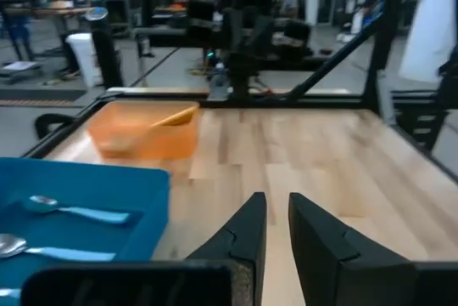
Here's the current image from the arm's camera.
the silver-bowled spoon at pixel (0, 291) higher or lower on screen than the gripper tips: lower
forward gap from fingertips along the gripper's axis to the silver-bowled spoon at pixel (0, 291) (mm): 108
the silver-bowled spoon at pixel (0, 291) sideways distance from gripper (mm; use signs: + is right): -258
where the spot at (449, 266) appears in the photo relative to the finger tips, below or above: below
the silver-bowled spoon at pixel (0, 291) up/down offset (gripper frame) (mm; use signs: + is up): -162
